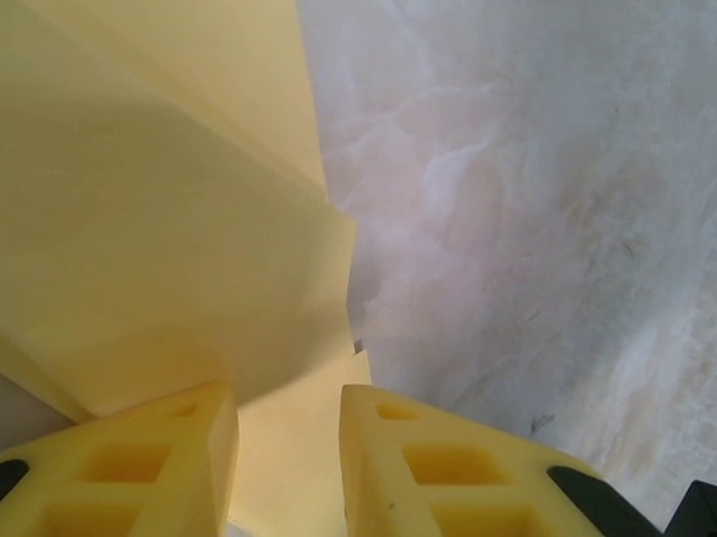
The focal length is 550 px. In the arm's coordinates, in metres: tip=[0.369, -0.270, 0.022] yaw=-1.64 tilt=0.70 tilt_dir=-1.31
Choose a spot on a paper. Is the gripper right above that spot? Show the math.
Paper: pixel (287, 494)
Going straight down, the gripper lands at: (270, 395)
Offset right in the picture: about 0.005 m
Offset up in the picture: about -0.025 m
Picture right, in the arm's axes = (cos(yaw), sin(yaw)) = (cos(-1.64), sin(-1.64)) = (-0.069, -0.998)
Picture up, in the arm's axes = (-sin(yaw), cos(yaw)) = (0.998, -0.069)
Move = offset right * picture right + offset up * picture up = 0.005 * (-0.069, -0.998) + (-0.025) * (0.998, -0.069) = (-0.025, -0.003) m
Target = tip + move = (0.369, -0.270) + (-0.025, -0.003) = (0.344, -0.273) m
Distance to move = sqrt((-0.025)^2 + (-0.003)^2) = 0.025 m
Lined up (within 0.02 m)? 0.025 >= 0.02, so no
